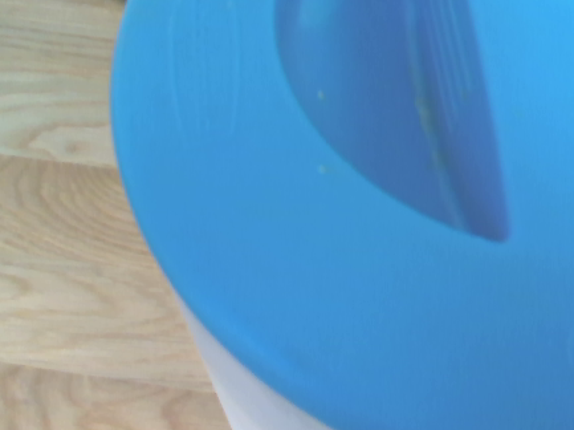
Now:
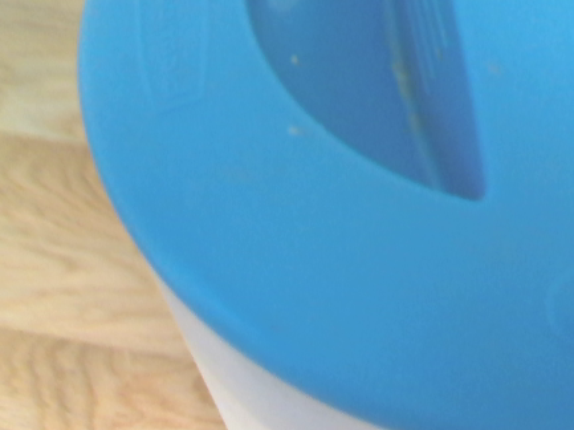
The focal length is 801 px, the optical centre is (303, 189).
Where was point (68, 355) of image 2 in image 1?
[20, 383]
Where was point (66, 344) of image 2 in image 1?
[19, 371]
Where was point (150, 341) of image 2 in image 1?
[112, 366]
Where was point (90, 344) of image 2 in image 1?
[46, 371]
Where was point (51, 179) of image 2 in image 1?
[3, 197]
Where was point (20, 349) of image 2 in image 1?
out of view
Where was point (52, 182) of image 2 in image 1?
[5, 200]
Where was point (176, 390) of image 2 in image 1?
[142, 419]
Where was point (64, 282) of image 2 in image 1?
[17, 304]
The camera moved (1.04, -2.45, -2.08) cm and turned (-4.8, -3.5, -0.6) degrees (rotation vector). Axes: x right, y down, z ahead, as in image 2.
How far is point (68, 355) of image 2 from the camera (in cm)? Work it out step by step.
Match in image 1: (20, 383)
Lens distortion: small
Without the rotation = (20, 383) rotated by (4.8, 3.5, 0.6) degrees = (76, 308)
Disparity in y = 308 − 355 = -47 px
Pixels from centre = 308 − 189 = 119 px
Depth = (focal length × move down − pixels from centre × move ahead) / disparity = (801 × (-2.45) − 119 × (-2.08)) / (-47) = (-1962.45 − (-247.52)) / (-47) = -1714.93 / (-47) = 36.5 cm
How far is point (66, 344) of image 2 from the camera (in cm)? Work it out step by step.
Match in image 1: (19, 371)
Lens distortion: small
Without the rotation = (19, 371) rotated by (4.8, 3.5, 0.6) degrees = (75, 296)
Disparity in y = 296 − 344 = -48 px
Pixels from centre = 296 − 189 = 107 px
Depth = (focal length × move down − pixels from centre × move ahead) / disparity = (801 × (-2.45) − 107 × (-2.08)) / (-48) = (-1962.45 − (-222.56)) / (-48) = -1739.89 / (-48) = 36.2 cm
